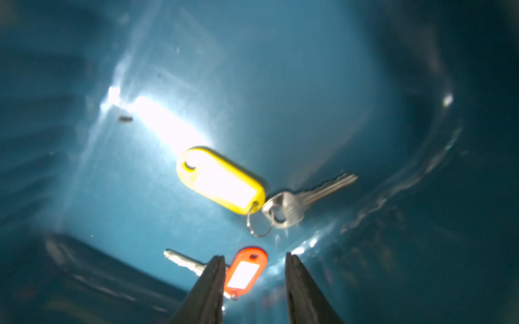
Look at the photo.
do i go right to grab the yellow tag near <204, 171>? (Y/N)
N
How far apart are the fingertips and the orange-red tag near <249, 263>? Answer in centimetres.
3.1 cm
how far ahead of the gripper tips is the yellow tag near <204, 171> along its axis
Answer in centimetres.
1.8 cm
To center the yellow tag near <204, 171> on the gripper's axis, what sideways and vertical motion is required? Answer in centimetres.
left by 2.7 cm, up by 4.2 cm
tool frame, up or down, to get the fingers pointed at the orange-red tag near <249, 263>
down
